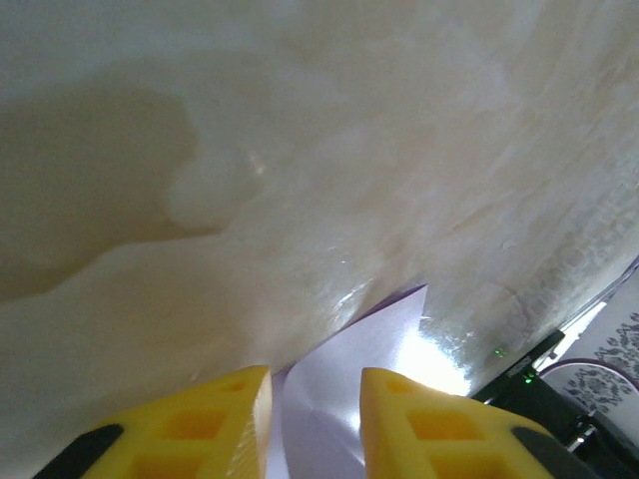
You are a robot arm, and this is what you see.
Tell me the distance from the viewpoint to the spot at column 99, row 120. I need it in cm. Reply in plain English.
From the lens, the spot at column 99, row 120 is about 4.7 centimetres away.

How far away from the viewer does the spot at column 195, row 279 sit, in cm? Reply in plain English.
The distance from the camera to the spot at column 195, row 279 is 7.1 centimetres.

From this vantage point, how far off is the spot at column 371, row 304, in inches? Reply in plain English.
From the lens, the spot at column 371, row 304 is about 4.8 inches away.

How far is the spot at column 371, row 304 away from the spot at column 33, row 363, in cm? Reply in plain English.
Between the spot at column 371, row 304 and the spot at column 33, row 363, the distance is 8.6 centimetres.

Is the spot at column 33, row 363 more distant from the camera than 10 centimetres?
no

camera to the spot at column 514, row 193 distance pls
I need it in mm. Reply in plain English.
The spot at column 514, row 193 has a depth from the camera of 135 millimetres.

